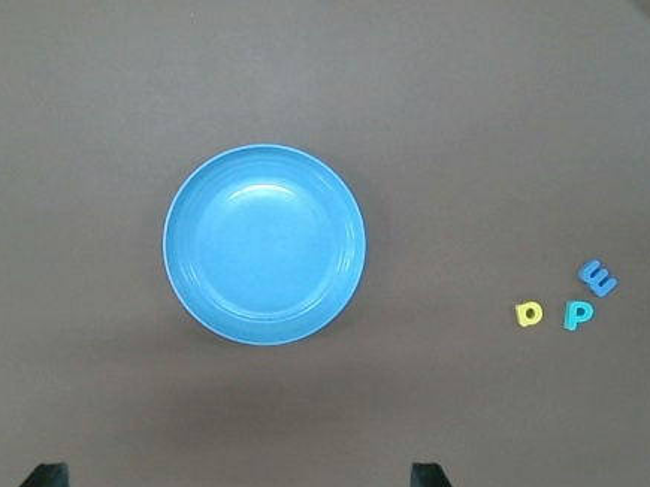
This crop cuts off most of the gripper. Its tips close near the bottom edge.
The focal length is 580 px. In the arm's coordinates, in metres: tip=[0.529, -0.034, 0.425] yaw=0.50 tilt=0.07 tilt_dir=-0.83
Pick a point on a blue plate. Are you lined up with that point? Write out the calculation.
Blue plate: at (265, 235)
Where the gripper would land: (261, 255)
Gap right in the picture ≈ 0.005 m
Gap up in the picture ≈ 0.019 m
Picture right, in the arm's axes = (cos(yaw), sin(yaw)) = (cos(0.50), sin(0.50)) = (0.878, 0.479)
Picture up, in the arm's axes = (-sin(yaw), cos(yaw)) = (-0.479, 0.878)
Move = gap right × picture right + gap up × picture up = 0.005 × (0.878, 0.479) + 0.019 × (-0.479, 0.878) = (-0.005, 0.019) m
Goal = tip + move = (0.529, -0.034) + (-0.005, 0.019) = (0.524, -0.015) m
Distance to move = √((-0.005)² + 0.019²) = 0.01965 m
Lined up (within 0.02 m)? 0.01965 < 0.02, so yes
